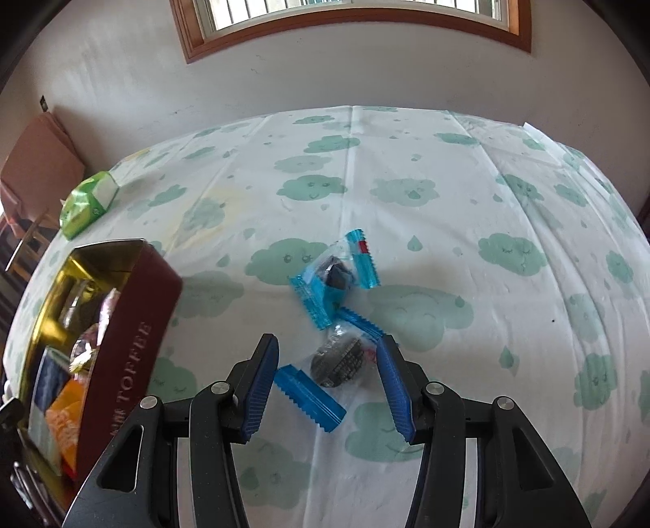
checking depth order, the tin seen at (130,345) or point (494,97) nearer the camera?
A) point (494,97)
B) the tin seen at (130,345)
B) the tin seen at (130,345)
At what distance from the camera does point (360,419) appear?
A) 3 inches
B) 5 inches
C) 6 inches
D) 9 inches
B) 5 inches
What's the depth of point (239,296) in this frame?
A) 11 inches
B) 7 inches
B) 7 inches
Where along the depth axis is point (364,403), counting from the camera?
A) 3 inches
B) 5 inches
B) 5 inches
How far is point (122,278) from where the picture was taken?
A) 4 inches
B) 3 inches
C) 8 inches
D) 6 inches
C) 8 inches
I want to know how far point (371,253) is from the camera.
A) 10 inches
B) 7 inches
B) 7 inches
